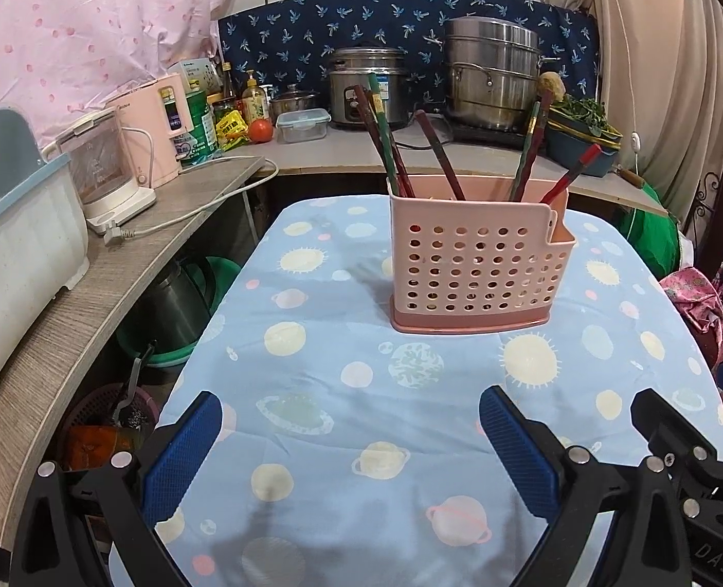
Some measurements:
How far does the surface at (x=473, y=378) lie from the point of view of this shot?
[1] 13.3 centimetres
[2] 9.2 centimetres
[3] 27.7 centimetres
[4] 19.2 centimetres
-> 3
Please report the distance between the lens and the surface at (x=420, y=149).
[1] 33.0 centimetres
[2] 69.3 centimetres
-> 2
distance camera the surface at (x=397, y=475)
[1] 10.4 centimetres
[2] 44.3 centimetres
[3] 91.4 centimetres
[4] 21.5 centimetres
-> 4
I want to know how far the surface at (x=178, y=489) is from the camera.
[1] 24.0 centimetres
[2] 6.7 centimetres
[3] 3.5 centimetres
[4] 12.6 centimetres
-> 2
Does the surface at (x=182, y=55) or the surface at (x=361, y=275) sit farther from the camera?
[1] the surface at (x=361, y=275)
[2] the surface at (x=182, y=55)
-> 2
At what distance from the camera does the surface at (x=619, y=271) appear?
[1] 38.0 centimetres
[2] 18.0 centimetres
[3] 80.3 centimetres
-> 1
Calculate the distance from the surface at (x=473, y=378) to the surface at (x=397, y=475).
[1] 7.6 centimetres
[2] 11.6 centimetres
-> 2
